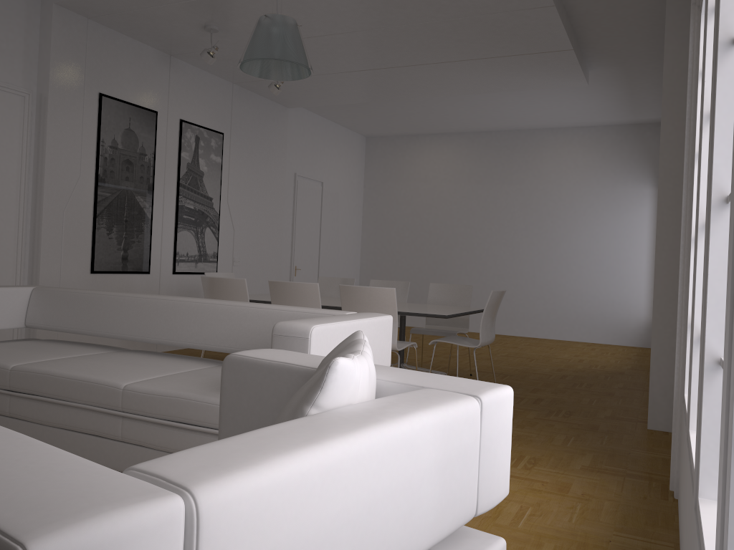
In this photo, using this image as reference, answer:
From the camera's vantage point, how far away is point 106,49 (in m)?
6.30

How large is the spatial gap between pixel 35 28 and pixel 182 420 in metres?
4.75

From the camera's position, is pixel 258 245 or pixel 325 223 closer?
pixel 258 245

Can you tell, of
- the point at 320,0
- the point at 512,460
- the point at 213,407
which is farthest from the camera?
the point at 320,0

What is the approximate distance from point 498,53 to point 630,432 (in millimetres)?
3960

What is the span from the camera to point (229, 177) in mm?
8127

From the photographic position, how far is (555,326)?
10450mm

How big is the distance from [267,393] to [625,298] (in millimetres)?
9436

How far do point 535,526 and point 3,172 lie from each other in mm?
5179

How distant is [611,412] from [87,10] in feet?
19.1

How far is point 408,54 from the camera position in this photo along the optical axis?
670 centimetres

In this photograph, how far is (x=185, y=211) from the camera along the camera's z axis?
7381mm

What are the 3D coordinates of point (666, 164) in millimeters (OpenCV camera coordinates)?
(2154, -700, 4563)

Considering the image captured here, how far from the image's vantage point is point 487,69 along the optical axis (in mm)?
7082

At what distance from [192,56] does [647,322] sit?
24.9 ft

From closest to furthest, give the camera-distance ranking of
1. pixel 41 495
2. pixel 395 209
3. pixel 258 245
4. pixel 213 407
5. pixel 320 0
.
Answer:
pixel 41 495
pixel 213 407
pixel 320 0
pixel 258 245
pixel 395 209

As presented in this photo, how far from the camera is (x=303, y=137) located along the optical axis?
10.0 meters

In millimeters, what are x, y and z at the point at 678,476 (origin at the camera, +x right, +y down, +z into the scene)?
(1544, 1066, 3150)

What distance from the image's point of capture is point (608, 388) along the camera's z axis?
6.15m

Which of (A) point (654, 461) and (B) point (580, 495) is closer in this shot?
(B) point (580, 495)

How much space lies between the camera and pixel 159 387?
9.04 ft

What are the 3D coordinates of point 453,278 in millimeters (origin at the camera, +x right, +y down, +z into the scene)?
(1525, 292, 11221)

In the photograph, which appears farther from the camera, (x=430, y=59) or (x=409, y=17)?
(x=430, y=59)
